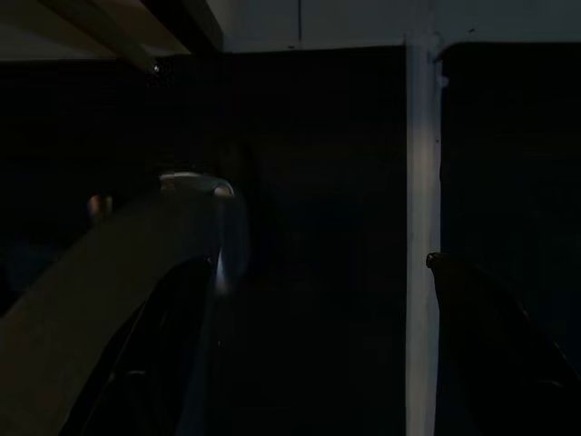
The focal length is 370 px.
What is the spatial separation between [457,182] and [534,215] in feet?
0.513

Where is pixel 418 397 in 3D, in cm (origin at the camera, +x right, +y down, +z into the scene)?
(25.2, 37.5, 69.4)

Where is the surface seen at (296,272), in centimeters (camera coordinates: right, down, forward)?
(1.1, 11.6, 64.1)

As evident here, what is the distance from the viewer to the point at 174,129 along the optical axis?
1.940 feet

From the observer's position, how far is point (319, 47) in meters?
0.576

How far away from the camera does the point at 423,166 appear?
1.996ft

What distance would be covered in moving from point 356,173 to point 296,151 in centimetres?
10.9

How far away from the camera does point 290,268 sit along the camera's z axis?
0.640 metres

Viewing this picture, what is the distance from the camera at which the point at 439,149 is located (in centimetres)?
60.4

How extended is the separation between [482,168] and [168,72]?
54.7 centimetres

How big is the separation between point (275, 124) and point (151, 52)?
0.741 feet

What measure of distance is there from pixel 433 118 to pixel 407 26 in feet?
0.497

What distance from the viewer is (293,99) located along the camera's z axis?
588mm

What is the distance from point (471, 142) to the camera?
1.978 ft

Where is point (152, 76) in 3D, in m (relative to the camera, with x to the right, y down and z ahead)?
(-0.222, -0.209, 0.575)

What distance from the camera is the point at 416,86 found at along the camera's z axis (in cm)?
58.7

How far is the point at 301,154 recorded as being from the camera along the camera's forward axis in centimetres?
60.3

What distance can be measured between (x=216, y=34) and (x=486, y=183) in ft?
1.637
